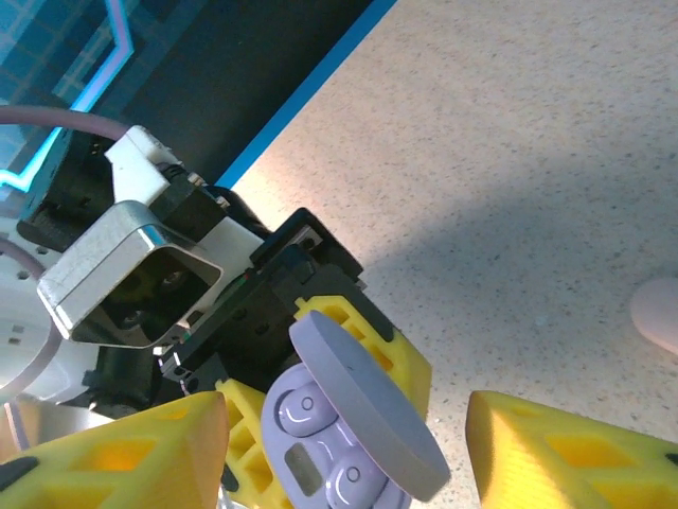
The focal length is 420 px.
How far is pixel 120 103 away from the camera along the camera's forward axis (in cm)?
55.9

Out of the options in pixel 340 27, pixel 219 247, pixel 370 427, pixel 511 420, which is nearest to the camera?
pixel 511 420

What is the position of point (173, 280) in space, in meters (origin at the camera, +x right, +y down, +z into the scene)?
(-0.055, 0.007, 0.135)

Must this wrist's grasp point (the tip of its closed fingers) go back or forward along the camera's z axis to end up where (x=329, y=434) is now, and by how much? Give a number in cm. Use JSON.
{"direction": "forward", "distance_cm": 3.5}

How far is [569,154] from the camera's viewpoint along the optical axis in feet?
1.138

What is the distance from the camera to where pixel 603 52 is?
1.197 feet

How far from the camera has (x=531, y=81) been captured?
0.397m

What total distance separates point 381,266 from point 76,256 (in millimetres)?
316

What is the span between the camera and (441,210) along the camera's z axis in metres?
0.400

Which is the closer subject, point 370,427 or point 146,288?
point 370,427

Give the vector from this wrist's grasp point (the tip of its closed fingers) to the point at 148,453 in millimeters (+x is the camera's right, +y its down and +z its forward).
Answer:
(-32, -3, -27)

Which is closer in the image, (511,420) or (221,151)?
(511,420)

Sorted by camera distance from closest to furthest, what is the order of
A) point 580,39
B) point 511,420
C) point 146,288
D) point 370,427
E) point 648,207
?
point 511,420, point 370,427, point 146,288, point 648,207, point 580,39

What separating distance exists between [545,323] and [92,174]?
0.304m

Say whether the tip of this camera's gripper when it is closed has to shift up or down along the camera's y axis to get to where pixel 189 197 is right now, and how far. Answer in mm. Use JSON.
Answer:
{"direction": "up", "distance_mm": 54}

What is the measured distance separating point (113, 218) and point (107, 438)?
0.237 feet

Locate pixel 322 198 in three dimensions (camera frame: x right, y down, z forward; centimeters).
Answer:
(-2.2, -7.3, 50.6)

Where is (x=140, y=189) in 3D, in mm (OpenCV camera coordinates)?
(-65, -23, 135)

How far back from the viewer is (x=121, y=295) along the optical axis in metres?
0.124

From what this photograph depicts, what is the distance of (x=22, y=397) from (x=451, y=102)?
0.486 m

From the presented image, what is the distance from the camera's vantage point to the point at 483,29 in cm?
46.1

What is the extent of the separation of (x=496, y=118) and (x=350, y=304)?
0.330m

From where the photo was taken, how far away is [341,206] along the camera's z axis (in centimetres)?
48.2

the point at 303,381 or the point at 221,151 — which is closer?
the point at 303,381

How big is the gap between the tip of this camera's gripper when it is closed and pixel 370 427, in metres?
0.007

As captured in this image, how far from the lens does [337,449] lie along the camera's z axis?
125 millimetres

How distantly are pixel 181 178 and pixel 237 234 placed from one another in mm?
43
